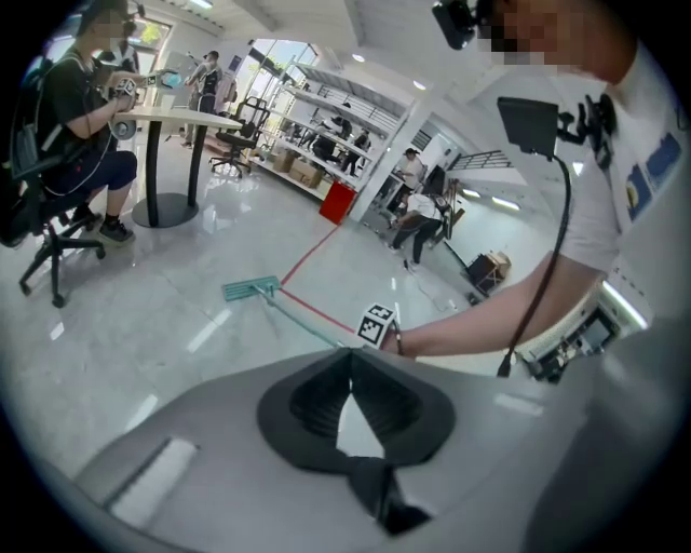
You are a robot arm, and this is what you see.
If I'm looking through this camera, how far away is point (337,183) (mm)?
1622 mm

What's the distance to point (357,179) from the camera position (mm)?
1973 mm

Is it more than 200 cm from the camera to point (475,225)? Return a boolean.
true

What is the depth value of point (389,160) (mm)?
1888 mm

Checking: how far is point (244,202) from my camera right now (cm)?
132.4 cm

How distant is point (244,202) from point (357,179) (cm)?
140.9 cm

